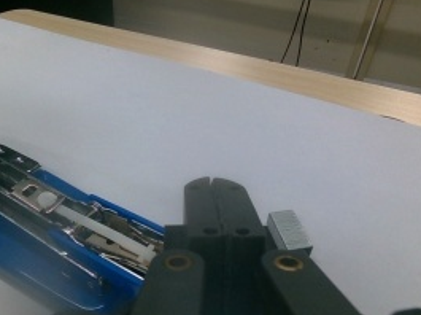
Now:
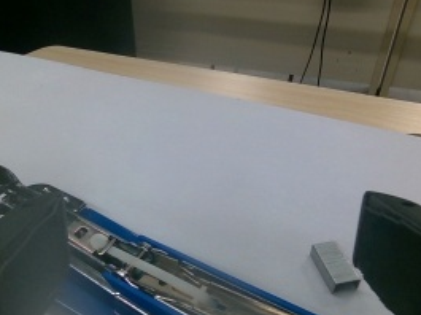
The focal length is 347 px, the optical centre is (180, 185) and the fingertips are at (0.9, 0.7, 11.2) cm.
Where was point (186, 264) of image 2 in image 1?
[136, 224]
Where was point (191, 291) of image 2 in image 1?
[138, 250]
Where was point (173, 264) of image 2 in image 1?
[122, 223]
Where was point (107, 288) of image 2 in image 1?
[54, 248]
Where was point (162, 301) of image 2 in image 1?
[107, 259]
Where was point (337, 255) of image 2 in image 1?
[293, 223]
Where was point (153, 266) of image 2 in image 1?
[102, 225]
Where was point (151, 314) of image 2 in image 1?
[98, 274]
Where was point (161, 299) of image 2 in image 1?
[106, 257]
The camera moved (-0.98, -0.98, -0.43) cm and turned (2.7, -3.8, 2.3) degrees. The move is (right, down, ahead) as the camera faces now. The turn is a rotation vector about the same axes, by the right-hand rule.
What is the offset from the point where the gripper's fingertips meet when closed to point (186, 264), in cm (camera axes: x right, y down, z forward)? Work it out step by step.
Match in image 1: (136, 224)
Lens distortion: small
Corrected for the turn = (136, 224) rotated by (-2.7, 3.8, -2.3) degrees = (161, 242)
Disparity in x = 161 - 186 = -25 px
Pixels from centre = 161 - 180 = -19 px
Depth = (focal length · move right - pixels from centre · move ahead) / disparity = (347 · (-0.98) - (-19) · (-0.43)) / (-25) = (-340.06 - 8.17) / (-25) = -348.23 / (-25) = 13.9 cm
Right of the camera = (x - centre x) · depth / focal length = (186 - 180) · 13.9 / 347 = 0.2 cm
Down from the camera = (y - centre y) · depth / focal length = (264 - 185) · 13.9 / 347 = 3.2 cm
Offset = (right, down, depth) - fingertips = (0.2, 3.2, 13.9) - (0.9, 0.7, 11.2) = (-0.7, 2.5, 2.7) cm
If I closed now, would that point be between the fingertips? no
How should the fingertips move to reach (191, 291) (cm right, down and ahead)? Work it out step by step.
Match in image 1: (138, 250)
Lens distortion: small
Corrected for the turn = (138, 250) rotated by (-2.7, 3.8, -2.3) degrees = (164, 268)
Disparity in x = 164 - 191 = -27 px
Pixels from centre = 164 - 180 = -16 px
Depth = (focal length · move right - pixels from centre · move ahead) / disparity = (347 · (-0.98) - (-16) · (-0.43)) / (-27) = (-340.06 - 6.88) / (-27) = -346.94 / (-27) = 12.8 cm
Right of the camera = (x - centre x) · depth / focal length = (191 - 180) · 12.8 / 347 = 0.4 cm
Down from the camera = (y - centre y) · depth / focal length = (291 - 185) · 12.8 / 347 = 3.9 cm
Offset = (right, down, depth) - fingertips = (0.4, 3.9, 12.8) - (0.9, 0.7, 11.2) = (-0.5, 3.2, 1.6) cm
If I closed now, would that point be between the fingertips? no
